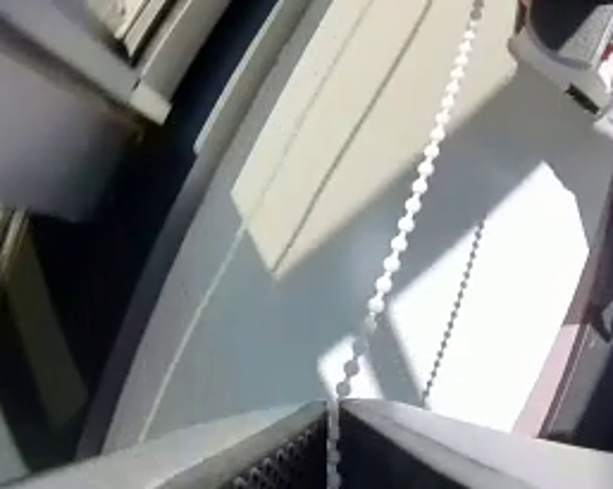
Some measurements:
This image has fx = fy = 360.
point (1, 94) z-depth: 114 mm
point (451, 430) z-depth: 80 mm
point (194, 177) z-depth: 214 mm
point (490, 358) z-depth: 203 mm
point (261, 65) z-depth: 222 mm
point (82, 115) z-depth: 157 mm
